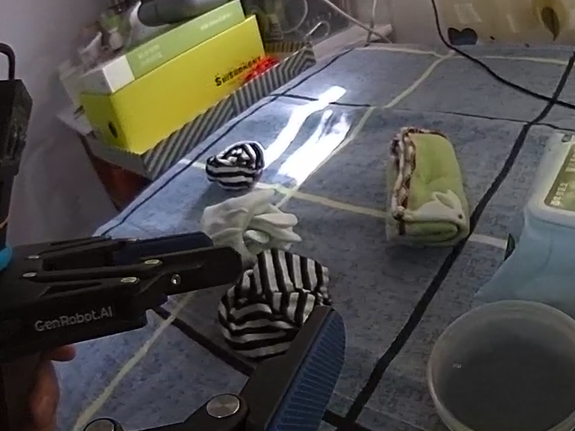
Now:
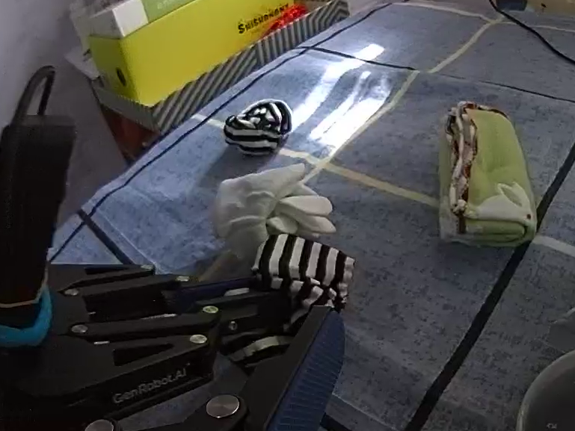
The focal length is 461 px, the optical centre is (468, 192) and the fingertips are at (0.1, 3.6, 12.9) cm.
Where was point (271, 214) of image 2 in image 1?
[247, 227]
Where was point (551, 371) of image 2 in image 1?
[461, 331]
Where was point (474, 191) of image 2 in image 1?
[412, 199]
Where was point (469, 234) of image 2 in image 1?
[409, 235]
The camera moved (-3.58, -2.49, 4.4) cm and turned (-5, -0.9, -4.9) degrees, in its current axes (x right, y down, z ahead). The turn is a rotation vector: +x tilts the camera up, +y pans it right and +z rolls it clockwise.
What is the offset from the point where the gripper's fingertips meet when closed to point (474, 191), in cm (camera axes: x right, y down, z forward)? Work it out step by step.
In image 1: (412, 199)
Lens distortion: small
Corrected for the turn = (412, 199) rotated by (5, 0.9, 4.9) degrees = (421, 154)
Parallax in x = 421 - 474 = -53 px
Pixels from centre = 421 - 468 = -47 px
Depth = (focal length * move right - pixels from centre * move ahead) / parallax = (461 * (-3.58) - (-47) * 4.4) / (-53) = (-1650.38 - (-206.8)) / (-53) = -1443.58 / (-53) = 27.2 cm
Right of the camera = (x - centre x) * depth / focal length = (474 - 468) * 27.2 / 461 = 0.4 cm
Down from the camera = (y - centre y) * depth / focal length = (191 - 192) * 27.2 / 461 = -0.1 cm
Offset = (right, down, depth) - fingertips = (0.4, -0.1, 27.2) - (0.1, 3.6, 12.9) = (0.3, -3.7, 14.3) cm
Is that point where the fingertips would close? no
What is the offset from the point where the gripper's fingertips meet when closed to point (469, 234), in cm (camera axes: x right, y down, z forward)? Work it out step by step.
In image 1: (409, 235)
Lens distortion: small
Corrected for the turn = (409, 235) rotated by (5, 0.9, 4.9) degrees = (415, 190)
Parallax in x = 415 - 469 = -54 px
Pixels from centre = 415 - 468 = -53 px
Depth = (focal length * move right - pixels from centre * move ahead) / parallax = (461 * (-3.58) - (-53) * 4.4) / (-54) = (-1650.38 - (-233.2)) / (-54) = -1417.18 / (-54) = 26.2 cm
Right of the camera = (x - centre x) * depth / focal length = (469 - 468) * 26.2 / 461 = 0.1 cm
Down from the camera = (y - centre y) * depth / focal length = (234 - 192) * 26.2 / 461 = 2.4 cm
Offset = (right, down, depth) - fingertips = (0.1, 2.4, 26.2) - (0.1, 3.6, 12.9) = (0.0, -1.2, 13.3) cm
Is that point where the fingertips would close? no
